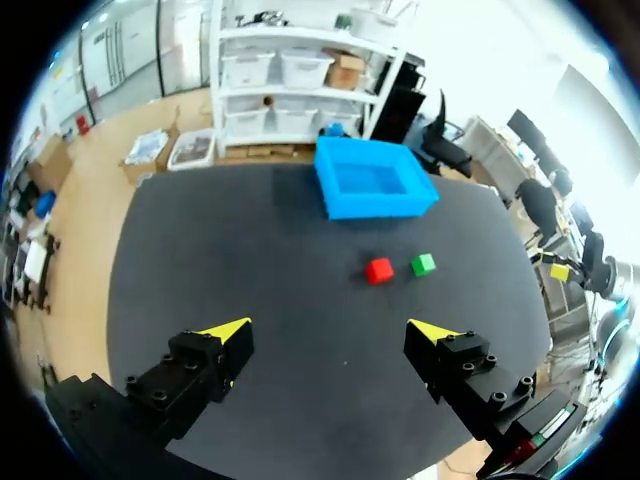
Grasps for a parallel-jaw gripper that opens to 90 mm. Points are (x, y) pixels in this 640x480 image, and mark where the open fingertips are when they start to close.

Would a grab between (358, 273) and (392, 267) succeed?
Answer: Yes

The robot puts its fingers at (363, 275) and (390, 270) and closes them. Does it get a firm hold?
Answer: Yes

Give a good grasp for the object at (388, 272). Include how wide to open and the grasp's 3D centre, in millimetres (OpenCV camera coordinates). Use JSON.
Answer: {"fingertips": [[367, 256], [387, 289]], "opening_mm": 65, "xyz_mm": [80, 47, 341]}

